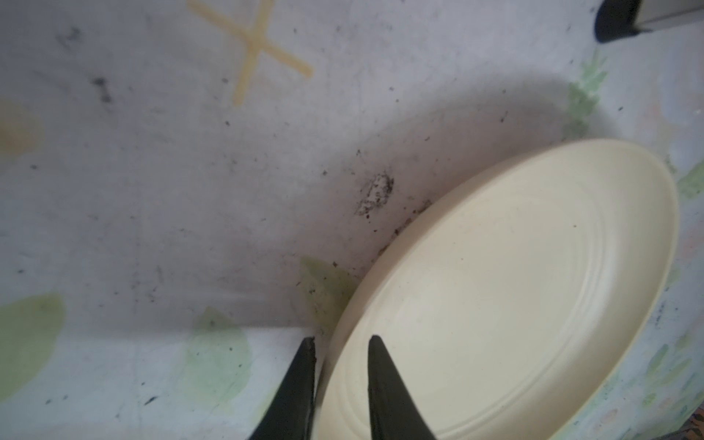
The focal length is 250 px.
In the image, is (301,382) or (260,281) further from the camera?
(260,281)

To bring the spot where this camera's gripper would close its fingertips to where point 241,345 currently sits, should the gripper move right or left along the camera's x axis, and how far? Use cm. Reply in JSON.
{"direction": "left", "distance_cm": 4.1}

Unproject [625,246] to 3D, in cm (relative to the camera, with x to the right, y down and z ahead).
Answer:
(14.9, 1.7, 13.1)

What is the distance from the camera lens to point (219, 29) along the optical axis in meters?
0.065

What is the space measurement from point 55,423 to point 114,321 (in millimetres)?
45

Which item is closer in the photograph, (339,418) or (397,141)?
(397,141)

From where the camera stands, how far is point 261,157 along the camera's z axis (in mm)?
79

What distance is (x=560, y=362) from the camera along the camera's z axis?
0.159 meters

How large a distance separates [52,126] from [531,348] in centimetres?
23.1

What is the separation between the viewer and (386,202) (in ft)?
0.322

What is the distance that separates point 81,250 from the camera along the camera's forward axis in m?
0.073

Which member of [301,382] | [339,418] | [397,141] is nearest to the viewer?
[301,382]

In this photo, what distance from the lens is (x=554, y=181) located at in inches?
4.12

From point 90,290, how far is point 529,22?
0.173 meters

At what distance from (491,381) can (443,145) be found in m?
0.142

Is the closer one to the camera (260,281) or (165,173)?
(165,173)

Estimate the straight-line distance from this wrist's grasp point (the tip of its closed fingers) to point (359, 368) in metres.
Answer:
0.023

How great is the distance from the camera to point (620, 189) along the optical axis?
4.35 inches

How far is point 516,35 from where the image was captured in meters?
0.091

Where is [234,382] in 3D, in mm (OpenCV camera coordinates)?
(-47, 68, 105)

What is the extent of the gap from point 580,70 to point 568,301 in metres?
0.117

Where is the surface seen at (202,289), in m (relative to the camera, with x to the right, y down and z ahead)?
(-0.050, 0.026, 0.087)

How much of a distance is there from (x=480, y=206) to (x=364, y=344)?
7.4 cm

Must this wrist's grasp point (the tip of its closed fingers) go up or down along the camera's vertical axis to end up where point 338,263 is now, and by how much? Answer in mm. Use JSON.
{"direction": "up", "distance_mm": 31}

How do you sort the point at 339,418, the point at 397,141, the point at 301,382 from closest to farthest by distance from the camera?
the point at 301,382 → the point at 397,141 → the point at 339,418

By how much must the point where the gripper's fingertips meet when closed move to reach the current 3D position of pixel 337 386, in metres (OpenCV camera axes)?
(-0.002, 0.019, 0.011)

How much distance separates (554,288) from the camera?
0.452 ft
